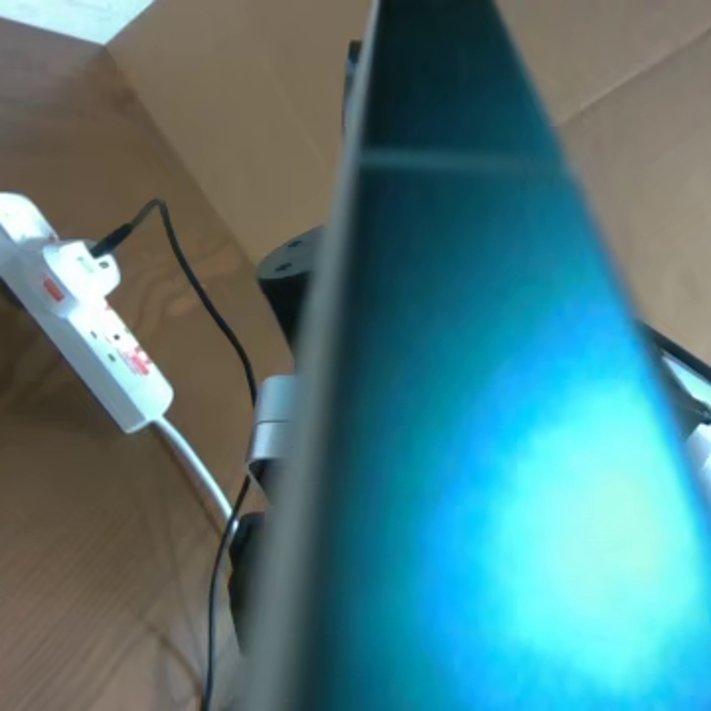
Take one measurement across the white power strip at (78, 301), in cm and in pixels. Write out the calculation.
Physical span ~ 7.1 cm
Edge pixels: (44, 329), (118, 270)
Span in pixels = sqrt((118 - 44)**2 + (329 - 270)**2) = 95 px
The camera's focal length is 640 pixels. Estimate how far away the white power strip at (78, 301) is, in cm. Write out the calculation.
Depth = focal length * physical span / span in pixels = 640 * 7.1 / 95 = 47.8 cm
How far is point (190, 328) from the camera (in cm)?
68.9
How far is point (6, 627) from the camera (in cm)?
35.1
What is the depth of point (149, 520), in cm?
48.8
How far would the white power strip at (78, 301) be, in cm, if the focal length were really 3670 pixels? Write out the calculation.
Depth = focal length * physical span / span in pixels = 3670 * 7.1 / 95 = 274.3 cm
